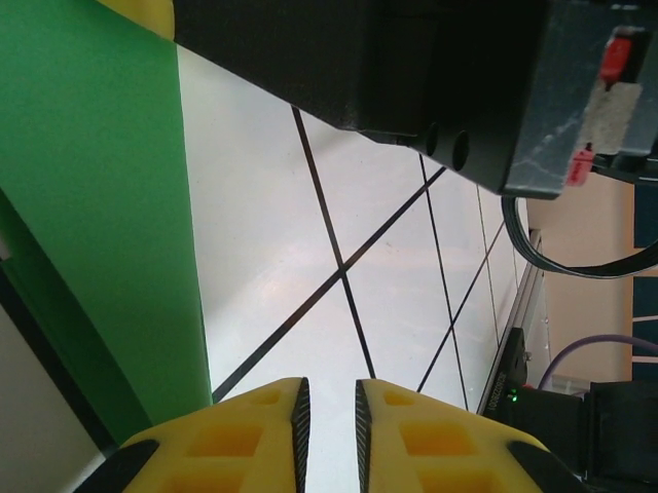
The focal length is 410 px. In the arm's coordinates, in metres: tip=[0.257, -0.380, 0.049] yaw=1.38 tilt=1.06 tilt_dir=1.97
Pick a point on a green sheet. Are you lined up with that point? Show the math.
Green sheet: at (95, 172)
Going straight down, the gripper lands at: (218, 371)
Gap right in the image ≈ -0.036 m
Gap up in the image ≈ 0.050 m
Image right, in the arm's axes = (cos(yaw), sin(yaw)) = (cos(1.38), sin(1.38)) = (0.190, 0.982)
Image up, in the arm's axes = (-sin(yaw), cos(yaw)) = (-0.982, 0.190)
Move = gap right × image right + gap up × image up = -0.036 × (0.190, 0.982) + 0.050 × (-0.982, 0.190) = (-0.056, -0.026) m
New position = tip + move = (0.257, -0.380) + (-0.056, -0.026) = (0.201, -0.406) m
Distance to move = √((-0.056)² + (-0.026)²) = 0.062 m
Lined up (within 0.02 m)? 0.062 ≥ 0.02, so no
